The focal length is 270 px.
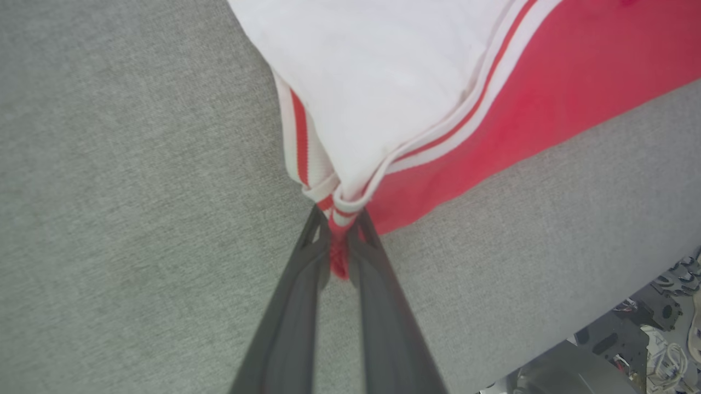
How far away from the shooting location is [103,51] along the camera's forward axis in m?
0.118

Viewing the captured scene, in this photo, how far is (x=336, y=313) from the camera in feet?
0.464

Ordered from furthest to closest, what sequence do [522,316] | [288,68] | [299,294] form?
[522,316] > [288,68] > [299,294]

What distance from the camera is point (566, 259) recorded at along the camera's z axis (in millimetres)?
167

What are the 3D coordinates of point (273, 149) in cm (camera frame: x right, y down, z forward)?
(-3.8, -1.9, 13.0)

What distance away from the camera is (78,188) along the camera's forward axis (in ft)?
0.389

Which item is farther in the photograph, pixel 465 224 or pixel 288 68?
pixel 465 224

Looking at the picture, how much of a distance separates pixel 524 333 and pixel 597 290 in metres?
0.065

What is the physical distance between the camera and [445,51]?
0.412ft

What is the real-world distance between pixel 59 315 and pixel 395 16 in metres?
0.216

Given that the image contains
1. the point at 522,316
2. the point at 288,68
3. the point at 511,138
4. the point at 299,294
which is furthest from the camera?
the point at 522,316

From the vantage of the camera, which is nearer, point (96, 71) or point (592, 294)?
point (96, 71)

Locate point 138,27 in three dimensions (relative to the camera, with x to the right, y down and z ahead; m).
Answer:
(-0.099, -0.075, 0.120)

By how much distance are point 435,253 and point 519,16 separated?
13.2 cm

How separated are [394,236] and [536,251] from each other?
9.4 centimetres

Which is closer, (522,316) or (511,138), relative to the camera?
(511,138)

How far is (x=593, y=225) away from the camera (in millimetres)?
168

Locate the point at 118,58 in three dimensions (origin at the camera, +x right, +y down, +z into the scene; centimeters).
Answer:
(-10.8, -6.0, 11.9)

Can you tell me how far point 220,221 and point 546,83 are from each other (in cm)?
18.3

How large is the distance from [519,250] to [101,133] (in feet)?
0.751

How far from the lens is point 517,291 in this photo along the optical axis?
163mm

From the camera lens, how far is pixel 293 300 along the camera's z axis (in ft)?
0.211

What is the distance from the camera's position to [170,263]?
0.412ft
